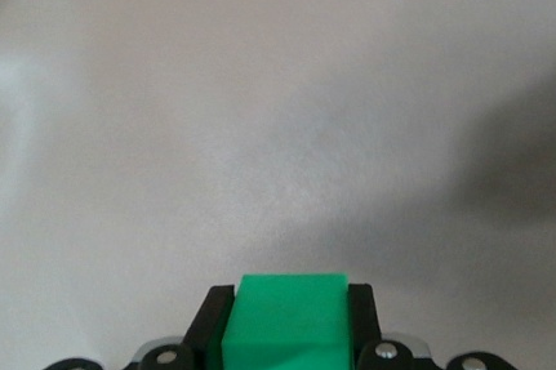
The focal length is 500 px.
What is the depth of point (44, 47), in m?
0.339
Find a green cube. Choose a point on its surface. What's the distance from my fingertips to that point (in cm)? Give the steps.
Where the fingertips would meet: at (290, 310), depth ~ 16.4 cm
Green cube: at (284, 351), depth ~ 12.6 cm
Ahead = object depth - fingertip depth = 12.6 - 16.4 = -3.8 cm
Right of the fingertips ~ 0.1 cm
Down from the fingertips ~ -0.3 cm
Straight-line distance = sqrt(ahead**2 + right**2 + down**2) = sqrt((-3.8)**2 + 0.1**2 + (-0.3)**2) = 3.8 cm
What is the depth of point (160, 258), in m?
0.335
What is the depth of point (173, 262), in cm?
33.0
